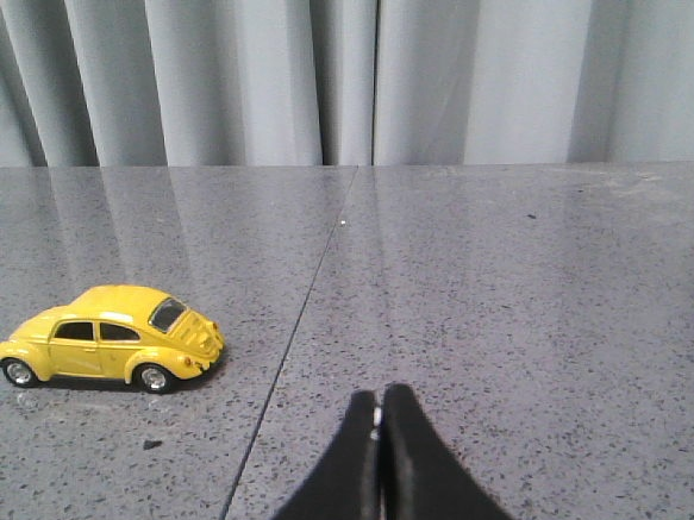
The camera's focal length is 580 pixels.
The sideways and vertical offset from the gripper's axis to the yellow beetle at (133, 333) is 11.8 centimeters to the left and 5.3 centimeters down.
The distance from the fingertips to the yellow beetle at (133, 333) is 19.8 centimeters.
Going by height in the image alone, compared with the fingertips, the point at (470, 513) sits lower.
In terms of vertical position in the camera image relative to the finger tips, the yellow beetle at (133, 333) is further up.
